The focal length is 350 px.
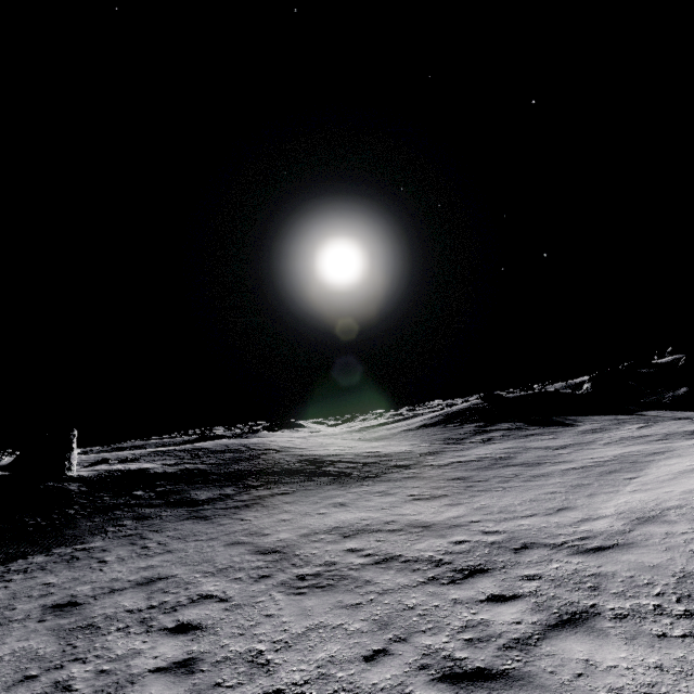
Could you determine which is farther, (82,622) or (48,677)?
(82,622)

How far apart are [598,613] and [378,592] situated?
3566 millimetres

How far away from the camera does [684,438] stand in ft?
49.2

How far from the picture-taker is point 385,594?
6574mm

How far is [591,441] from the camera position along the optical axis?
1827cm

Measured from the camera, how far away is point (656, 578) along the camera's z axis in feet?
17.5

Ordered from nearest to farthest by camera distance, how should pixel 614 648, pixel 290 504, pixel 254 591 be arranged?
pixel 614 648 < pixel 254 591 < pixel 290 504

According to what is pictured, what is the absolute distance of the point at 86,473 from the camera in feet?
69.8

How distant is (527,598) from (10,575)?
14.6m

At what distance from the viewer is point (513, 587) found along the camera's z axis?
6.12 metres

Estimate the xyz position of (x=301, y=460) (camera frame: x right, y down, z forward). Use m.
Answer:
(-2.84, 7.16, 21.92)

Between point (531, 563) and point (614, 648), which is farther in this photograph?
point (531, 563)

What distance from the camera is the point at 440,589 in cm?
645

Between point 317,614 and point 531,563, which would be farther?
point 531,563

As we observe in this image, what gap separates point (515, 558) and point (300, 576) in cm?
469

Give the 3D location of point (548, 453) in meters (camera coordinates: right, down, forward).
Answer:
(9.81, 5.21, 16.92)

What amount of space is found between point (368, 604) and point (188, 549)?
278 inches

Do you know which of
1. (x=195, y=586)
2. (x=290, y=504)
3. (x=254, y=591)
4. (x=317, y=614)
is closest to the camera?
(x=317, y=614)

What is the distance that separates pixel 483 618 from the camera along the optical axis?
5379mm

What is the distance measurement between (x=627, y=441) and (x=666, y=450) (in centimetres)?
340

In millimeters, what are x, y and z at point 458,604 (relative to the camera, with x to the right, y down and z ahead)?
(1883, 4363, 5879)

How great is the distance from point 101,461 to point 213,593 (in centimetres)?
2274

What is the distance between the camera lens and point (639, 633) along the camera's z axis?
436cm
